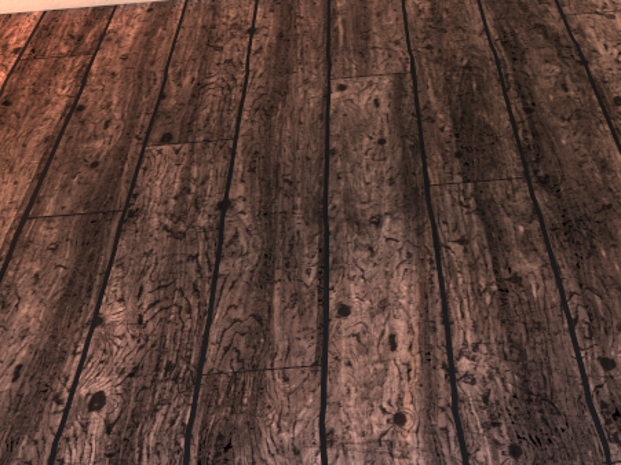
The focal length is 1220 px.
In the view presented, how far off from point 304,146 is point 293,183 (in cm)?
17

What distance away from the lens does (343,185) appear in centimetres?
260

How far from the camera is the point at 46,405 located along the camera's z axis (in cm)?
207

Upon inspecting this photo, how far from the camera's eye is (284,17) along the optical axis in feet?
11.4

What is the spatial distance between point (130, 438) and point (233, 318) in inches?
13.2

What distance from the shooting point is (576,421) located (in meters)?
1.87

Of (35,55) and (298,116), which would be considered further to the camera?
(35,55)

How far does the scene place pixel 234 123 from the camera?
2.91 meters

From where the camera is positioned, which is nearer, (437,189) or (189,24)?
(437,189)

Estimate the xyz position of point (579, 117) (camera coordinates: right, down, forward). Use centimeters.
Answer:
(61, -26, 275)

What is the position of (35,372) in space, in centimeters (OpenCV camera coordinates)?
(-47, 24, 215)

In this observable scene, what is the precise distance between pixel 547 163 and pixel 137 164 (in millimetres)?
916

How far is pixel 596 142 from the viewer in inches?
104

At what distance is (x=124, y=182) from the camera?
271 cm

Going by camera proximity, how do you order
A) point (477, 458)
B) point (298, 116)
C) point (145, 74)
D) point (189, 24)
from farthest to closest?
point (189, 24) > point (145, 74) > point (298, 116) > point (477, 458)

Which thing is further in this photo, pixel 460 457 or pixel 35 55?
pixel 35 55

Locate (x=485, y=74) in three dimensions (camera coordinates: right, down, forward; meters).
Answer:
(0.43, -0.39, 3.00)

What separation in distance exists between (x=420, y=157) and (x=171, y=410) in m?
0.92

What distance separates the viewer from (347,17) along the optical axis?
343 cm

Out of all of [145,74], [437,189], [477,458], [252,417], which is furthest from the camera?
[145,74]

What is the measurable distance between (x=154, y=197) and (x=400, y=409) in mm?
911

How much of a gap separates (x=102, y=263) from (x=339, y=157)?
59cm

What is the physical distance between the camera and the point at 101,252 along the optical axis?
2467 millimetres
